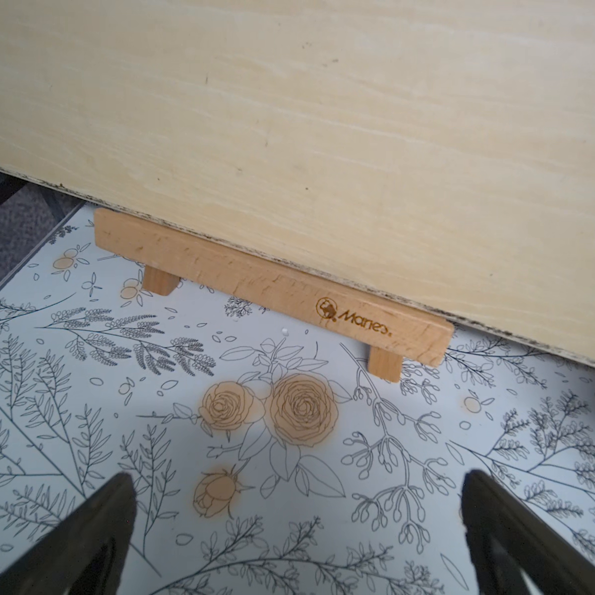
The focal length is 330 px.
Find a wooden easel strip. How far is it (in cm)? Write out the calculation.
Position in the image: (400, 329)
Edge pixels: (94, 223), (447, 345)
Size in the image = √((447 − 94)² + (345 − 223)²) = 373 px
Real size ≈ 18.9 cm
Distance = focal length × real size ÷ size in the image = 330 × 18.9 ÷ 373 = 16.7 cm
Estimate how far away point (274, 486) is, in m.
0.159
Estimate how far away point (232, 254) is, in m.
0.168
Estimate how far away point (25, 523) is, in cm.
14.4
